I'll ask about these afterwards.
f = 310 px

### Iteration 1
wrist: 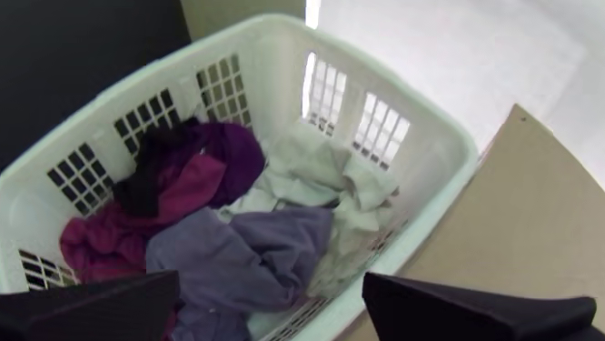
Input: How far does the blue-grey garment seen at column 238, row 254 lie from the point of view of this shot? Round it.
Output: 33 centimeters
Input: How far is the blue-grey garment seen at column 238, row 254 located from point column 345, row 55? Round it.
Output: 31 centimeters
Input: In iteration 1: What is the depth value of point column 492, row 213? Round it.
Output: 29 centimeters
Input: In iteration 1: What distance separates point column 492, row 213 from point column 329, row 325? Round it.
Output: 21 centimeters

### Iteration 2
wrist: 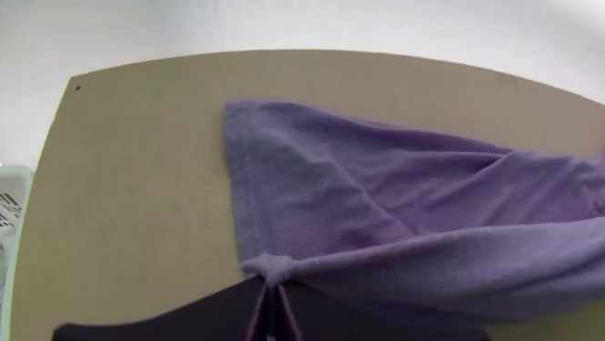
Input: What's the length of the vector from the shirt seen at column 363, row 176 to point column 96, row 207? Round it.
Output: 24 centimeters
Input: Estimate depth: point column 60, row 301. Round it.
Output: 20 centimeters

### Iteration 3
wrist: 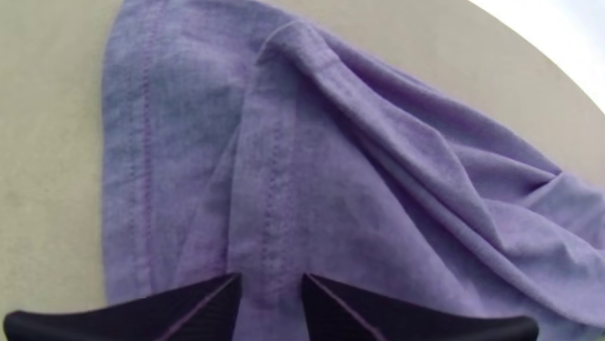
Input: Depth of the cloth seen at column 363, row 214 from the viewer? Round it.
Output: 12 centimeters
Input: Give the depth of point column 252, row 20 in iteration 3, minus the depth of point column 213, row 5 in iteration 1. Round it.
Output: -67 centimeters
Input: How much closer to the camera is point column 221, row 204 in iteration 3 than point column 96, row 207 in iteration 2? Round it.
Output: 13 centimeters
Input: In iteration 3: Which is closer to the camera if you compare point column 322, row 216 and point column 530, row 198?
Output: point column 322, row 216
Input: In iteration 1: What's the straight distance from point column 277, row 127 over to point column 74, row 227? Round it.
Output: 40 centimeters
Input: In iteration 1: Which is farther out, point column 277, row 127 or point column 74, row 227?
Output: point column 277, row 127
